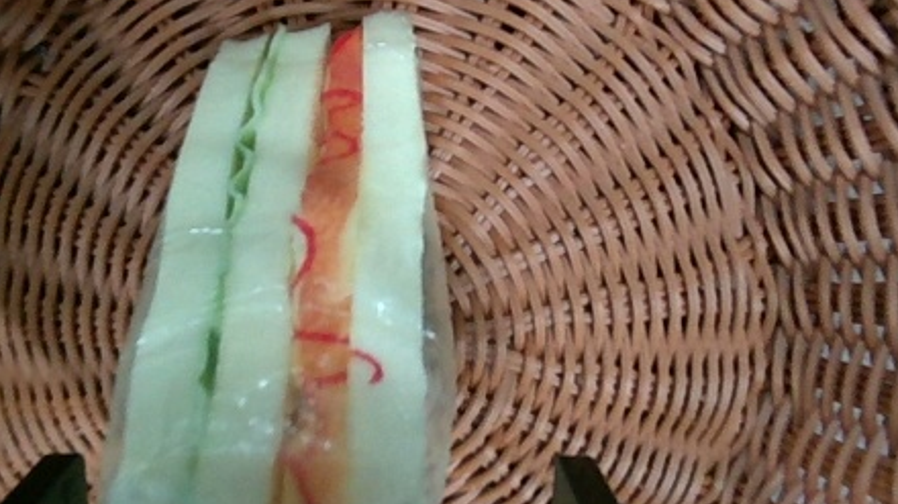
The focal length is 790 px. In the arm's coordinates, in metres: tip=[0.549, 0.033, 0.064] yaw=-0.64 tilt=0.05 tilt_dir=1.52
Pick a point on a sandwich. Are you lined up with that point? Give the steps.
Sandwich: at (286, 388)
Going straight down, the gripper lands at: (326, 466)
Offset right in the image ~ -0.003 m
Offset up in the image ~ 0.029 m
Image right, in the arm's axes = (cos(yaw), sin(yaw)) = (cos(-0.64), sin(-0.64)) = (0.802, -0.597)
Image up, in the arm's axes = (-sin(yaw), cos(yaw)) = (0.597, 0.802)
Move = offset right * image right + offset up * image up = -0.003 * (0.802, -0.597) + 0.029 * (0.597, 0.802) = (0.015, 0.025) m
Goal = tip + move = (0.549, 0.033) + (0.015, 0.025) = (0.564, 0.058) m
Distance to move = sqrt(0.015**2 + 0.025**2) = 0.029 m
Lined up (within 0.02 m)? 0.029 >= 0.02, so no
